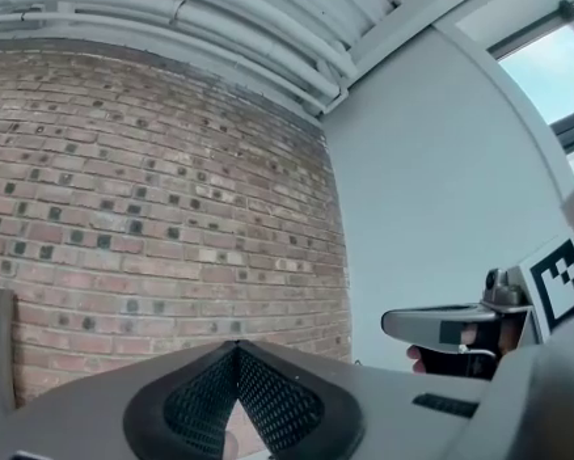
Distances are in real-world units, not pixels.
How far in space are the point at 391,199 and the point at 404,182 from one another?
11.3cm

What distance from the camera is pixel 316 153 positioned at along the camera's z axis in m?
1.277

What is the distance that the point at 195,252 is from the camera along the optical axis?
0.577 metres

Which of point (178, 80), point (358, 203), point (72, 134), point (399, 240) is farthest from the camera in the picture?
point (358, 203)

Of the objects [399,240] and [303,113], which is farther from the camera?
[303,113]

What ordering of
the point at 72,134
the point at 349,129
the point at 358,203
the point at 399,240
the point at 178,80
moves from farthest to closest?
the point at 349,129
the point at 358,203
the point at 399,240
the point at 178,80
the point at 72,134

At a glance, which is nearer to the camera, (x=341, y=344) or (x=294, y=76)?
(x=341, y=344)

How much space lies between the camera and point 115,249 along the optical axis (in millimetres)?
412

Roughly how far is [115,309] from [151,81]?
93.9 centimetres

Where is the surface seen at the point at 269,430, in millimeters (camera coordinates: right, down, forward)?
(-2, 96, 69)

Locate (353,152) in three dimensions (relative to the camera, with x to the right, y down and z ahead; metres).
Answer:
(0.437, -0.495, 1.274)

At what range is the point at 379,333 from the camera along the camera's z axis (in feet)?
3.057

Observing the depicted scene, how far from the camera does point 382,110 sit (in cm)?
117.1

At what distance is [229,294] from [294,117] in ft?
3.907

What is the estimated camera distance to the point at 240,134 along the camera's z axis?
0.877 metres

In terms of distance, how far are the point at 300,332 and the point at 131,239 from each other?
72.5cm

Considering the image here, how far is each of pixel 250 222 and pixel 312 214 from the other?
0.392 m

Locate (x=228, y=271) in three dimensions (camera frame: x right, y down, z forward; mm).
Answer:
(-193, 142, 636)

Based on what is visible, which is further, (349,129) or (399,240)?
(349,129)

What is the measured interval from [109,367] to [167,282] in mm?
295

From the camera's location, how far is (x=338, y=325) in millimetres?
952

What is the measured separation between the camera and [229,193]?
0.735 meters

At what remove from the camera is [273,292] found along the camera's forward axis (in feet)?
2.418
